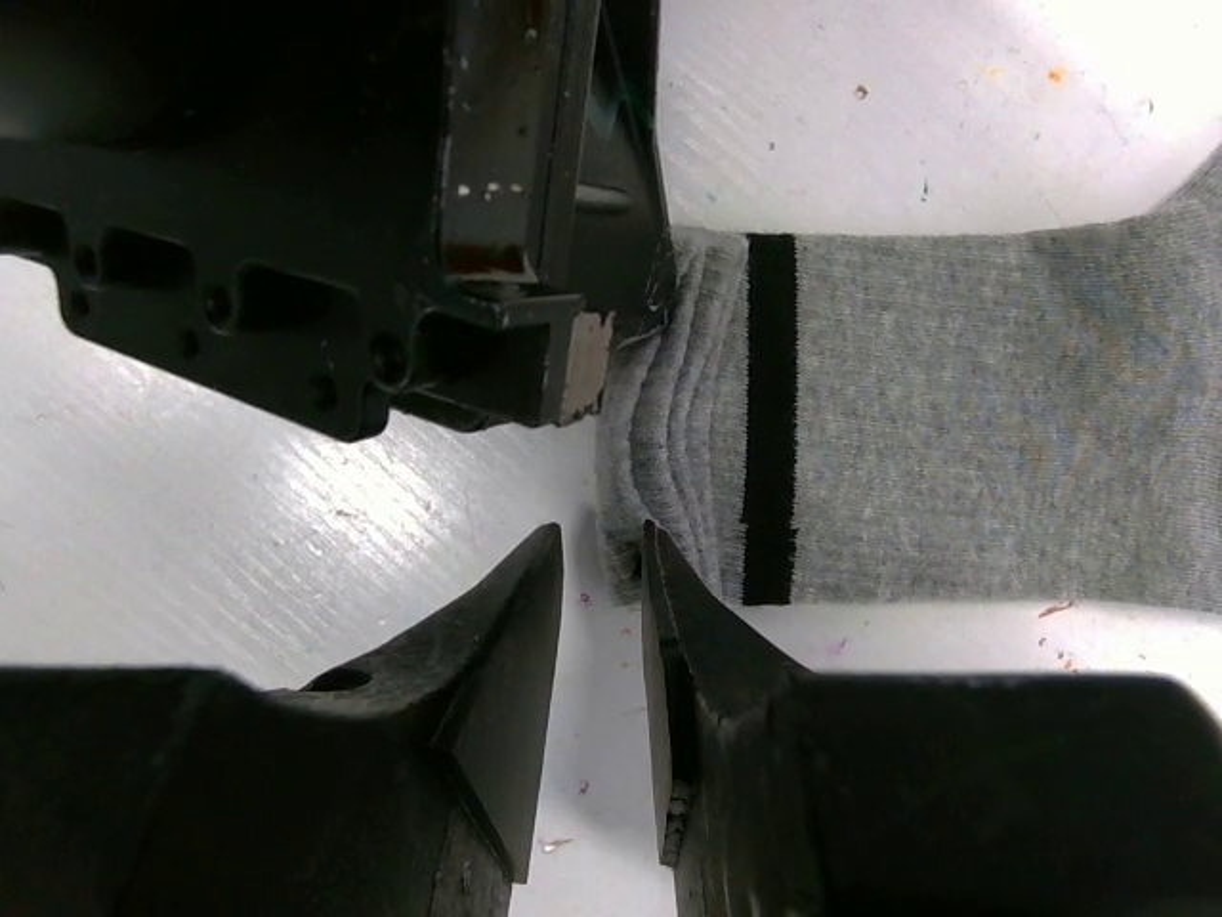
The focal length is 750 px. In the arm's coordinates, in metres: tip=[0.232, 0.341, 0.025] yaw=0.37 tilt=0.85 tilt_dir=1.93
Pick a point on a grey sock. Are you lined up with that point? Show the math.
Grey sock: at (951, 415)
Going straight down, the gripper lands at: (601, 539)
Gap right in the image ≈ 0.077 m
Gap up in the image ≈ 0.027 m
Image right, in the arm's axes = (cos(yaw), sin(yaw)) = (cos(0.37), sin(0.37)) = (0.932, 0.362)
Image up, in the arm's axes = (-sin(yaw), cos(yaw)) = (-0.362, 0.932)
Move = gap right · image right + gap up · image up = 0.077 · (0.932, 0.362) + 0.027 · (-0.362, 0.932) = (0.062, 0.053) m
New position = tip + move = (0.232, 0.341) + (0.062, 0.053) = (0.294, 0.394) m
Distance to move = √(0.062² + 0.053²) = 0.082 m
Lined up (within 0.02 m)? 0.082 ≥ 0.02, so no
